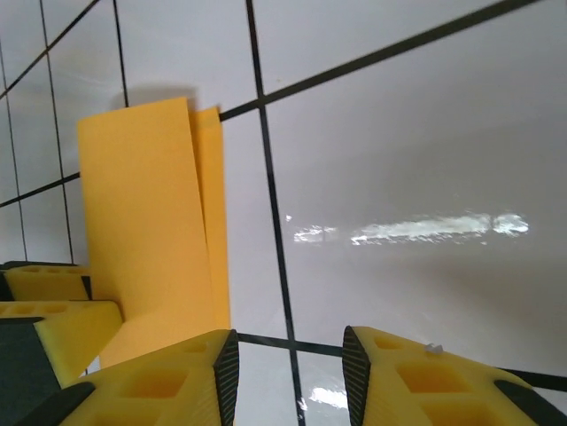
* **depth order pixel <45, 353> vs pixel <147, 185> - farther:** pixel <147, 185>
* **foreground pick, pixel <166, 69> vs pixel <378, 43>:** pixel <378, 43>
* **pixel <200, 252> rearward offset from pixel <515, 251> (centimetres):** 7.6
